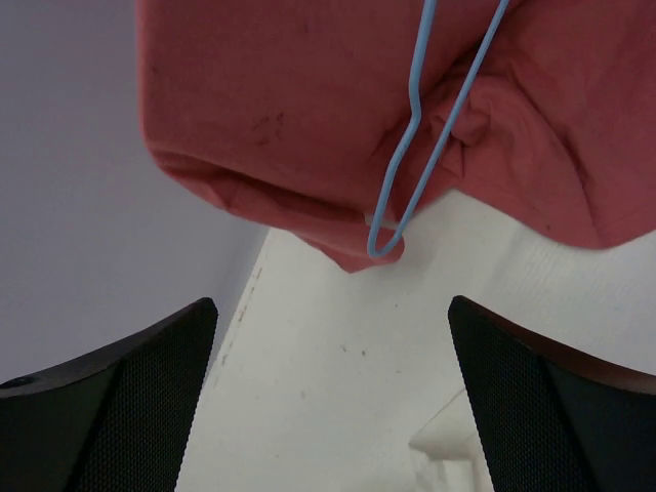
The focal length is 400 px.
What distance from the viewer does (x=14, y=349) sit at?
418 millimetres

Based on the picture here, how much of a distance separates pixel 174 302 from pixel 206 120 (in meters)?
0.380

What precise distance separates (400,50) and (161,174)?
0.287 m

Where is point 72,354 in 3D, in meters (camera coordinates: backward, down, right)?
(-0.469, 0.120, -0.311)

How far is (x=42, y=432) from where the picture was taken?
0.064 meters

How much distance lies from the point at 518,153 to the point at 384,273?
0.628 feet

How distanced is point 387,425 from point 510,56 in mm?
408

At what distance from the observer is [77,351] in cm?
47.2

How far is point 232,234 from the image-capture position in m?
0.563

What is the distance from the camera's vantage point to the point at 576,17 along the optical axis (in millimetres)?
363

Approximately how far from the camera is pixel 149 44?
181 mm

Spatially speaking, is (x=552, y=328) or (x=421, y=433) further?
(x=421, y=433)

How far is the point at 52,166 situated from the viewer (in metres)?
0.363

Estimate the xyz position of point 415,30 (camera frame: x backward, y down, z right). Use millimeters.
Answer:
(-303, -168, 60)

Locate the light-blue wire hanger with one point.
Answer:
(415, 108)

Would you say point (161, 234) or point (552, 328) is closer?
point (552, 328)

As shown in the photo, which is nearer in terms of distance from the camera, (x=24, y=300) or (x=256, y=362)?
(x=24, y=300)

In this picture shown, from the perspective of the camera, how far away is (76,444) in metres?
0.072
